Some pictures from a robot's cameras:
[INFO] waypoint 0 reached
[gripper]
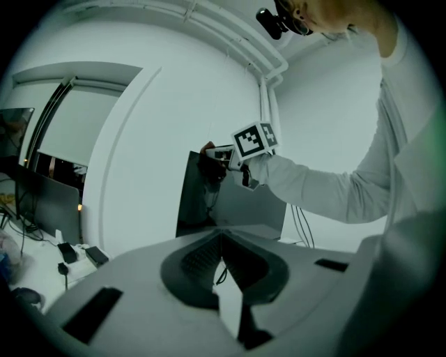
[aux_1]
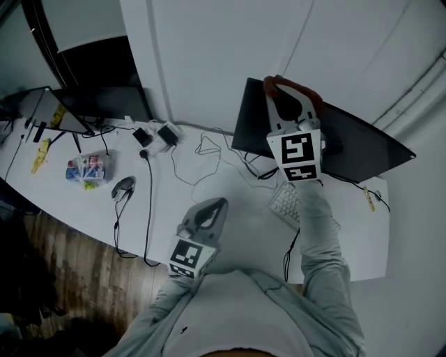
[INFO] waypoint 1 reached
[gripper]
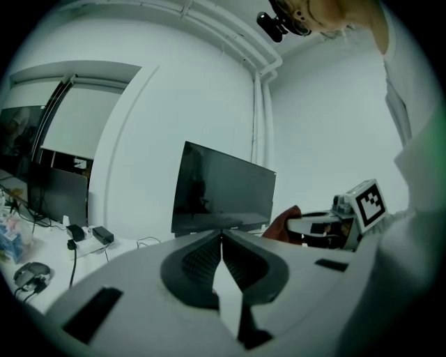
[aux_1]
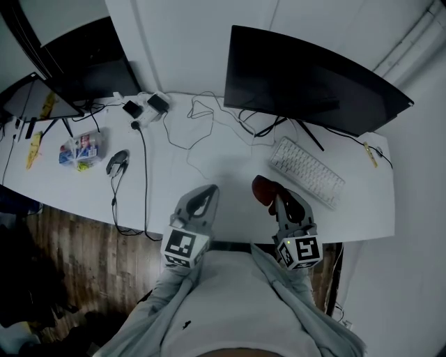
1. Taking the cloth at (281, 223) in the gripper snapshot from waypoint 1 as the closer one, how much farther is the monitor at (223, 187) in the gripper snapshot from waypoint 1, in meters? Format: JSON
{"estimate_m": 0.292}
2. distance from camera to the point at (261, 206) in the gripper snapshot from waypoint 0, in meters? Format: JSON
{"estimate_m": 0.474}
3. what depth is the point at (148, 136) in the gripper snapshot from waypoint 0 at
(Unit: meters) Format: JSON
{"estimate_m": 0.451}
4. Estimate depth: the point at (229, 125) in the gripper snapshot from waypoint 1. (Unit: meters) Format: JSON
{"estimate_m": 0.837}
